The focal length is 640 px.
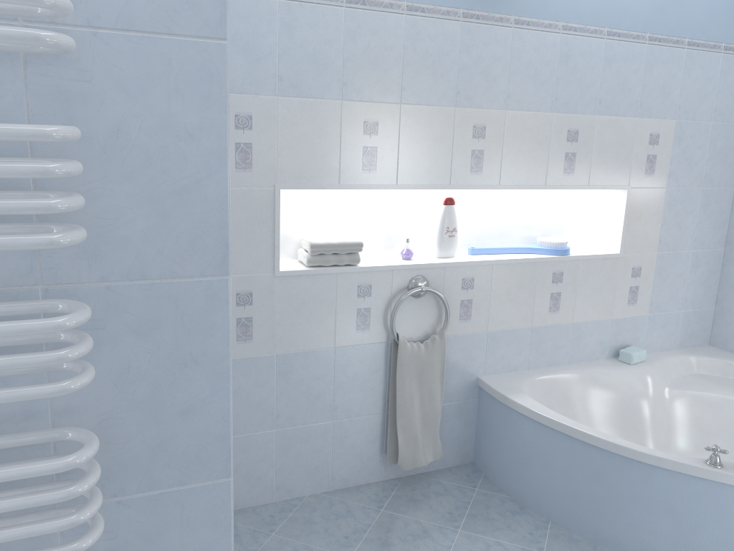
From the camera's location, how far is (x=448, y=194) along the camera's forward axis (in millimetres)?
2938

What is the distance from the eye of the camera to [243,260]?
2.42m

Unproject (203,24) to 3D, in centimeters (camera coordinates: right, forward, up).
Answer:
(-22, 86, 34)

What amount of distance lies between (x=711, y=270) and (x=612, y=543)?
5.72 ft

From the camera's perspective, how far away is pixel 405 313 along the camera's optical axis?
276 centimetres

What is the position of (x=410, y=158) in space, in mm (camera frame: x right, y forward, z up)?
(178, 2610, 481)

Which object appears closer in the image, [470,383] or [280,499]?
[280,499]

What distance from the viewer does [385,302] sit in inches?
107

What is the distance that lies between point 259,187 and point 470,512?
160 centimetres

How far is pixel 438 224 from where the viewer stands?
2838 mm

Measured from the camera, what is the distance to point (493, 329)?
2972 mm

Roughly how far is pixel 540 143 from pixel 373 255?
35.6 inches

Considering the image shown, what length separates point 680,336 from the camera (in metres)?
3.50

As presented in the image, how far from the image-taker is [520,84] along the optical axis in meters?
2.74

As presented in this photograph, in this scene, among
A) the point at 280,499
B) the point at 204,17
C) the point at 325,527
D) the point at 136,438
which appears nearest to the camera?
the point at 204,17

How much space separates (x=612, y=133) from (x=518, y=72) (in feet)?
2.01

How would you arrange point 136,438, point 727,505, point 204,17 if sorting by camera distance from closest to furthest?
1. point 204,17
2. point 136,438
3. point 727,505

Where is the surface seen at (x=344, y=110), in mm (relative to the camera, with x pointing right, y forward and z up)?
(-87, 2455, 635)

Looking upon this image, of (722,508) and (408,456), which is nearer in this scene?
(722,508)

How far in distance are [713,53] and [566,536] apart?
2404mm

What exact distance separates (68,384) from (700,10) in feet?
10.9

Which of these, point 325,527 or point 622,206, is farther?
point 622,206

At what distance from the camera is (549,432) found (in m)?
2.61
